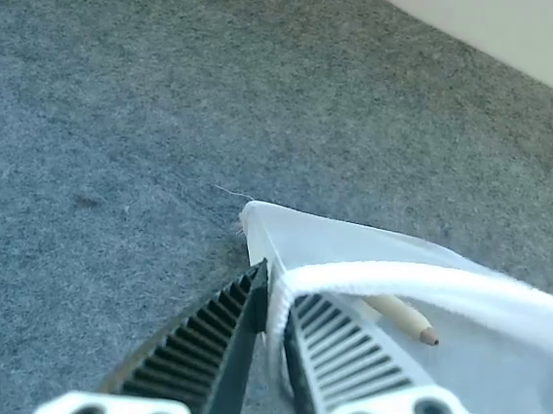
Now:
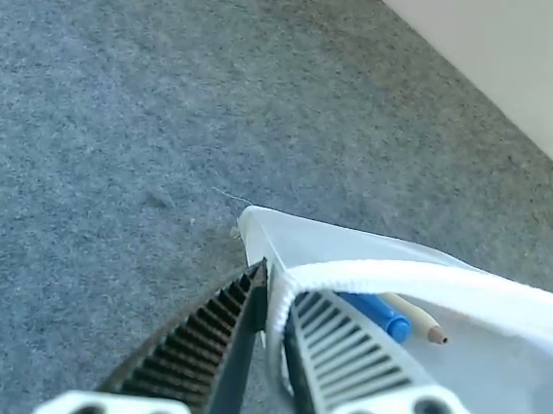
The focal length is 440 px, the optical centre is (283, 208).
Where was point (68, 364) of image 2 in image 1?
[49, 373]
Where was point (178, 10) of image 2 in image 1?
[52, 9]
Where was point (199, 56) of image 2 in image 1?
[87, 49]
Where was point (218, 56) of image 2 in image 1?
[106, 42]
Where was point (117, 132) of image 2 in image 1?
[28, 149]
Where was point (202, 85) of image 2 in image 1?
[98, 76]
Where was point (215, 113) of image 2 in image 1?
[119, 100]
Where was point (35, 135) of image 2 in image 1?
out of view
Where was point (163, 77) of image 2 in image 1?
[56, 81]
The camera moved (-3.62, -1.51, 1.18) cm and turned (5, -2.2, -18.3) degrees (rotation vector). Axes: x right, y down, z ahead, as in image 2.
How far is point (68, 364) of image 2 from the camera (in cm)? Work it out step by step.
Same point in image 1: (49, 373)
Lens distortion: small
Without the rotation = (49, 373) rotated by (-5, 2.2, 18.3) degrees = (18, 332)
Shift in x = 18 - 68 = -50 px
Pixels from centre = 18 - 283 = -265 px
Depth = (focal length * move right - pixels from centre * move ahead) / shift = (440 * (-3.62) - (-265) * 1.18) / (-50) = (-1592.8 - (-312.7)) / (-50) = -1280.1 / (-50) = 25.6 cm
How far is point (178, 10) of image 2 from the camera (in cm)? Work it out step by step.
Same point in image 1: (52, 9)
Lens distortion: small
Without the rotation = (52, 9) rotated by (-5, 2.2, 18.3) degrees = (145, 0)
Shift in x = 145 - 178 = -33 px
Pixels from centre = 145 - 283 = -138 px
Depth = (focal length * move right - pixels from centre * move ahead) / shift = (440 * (-3.62) - (-138) * 1.18) / (-33) = (-1592.8 - (-162.84)) / (-33) = -1429.96 / (-33) = 43.3 cm
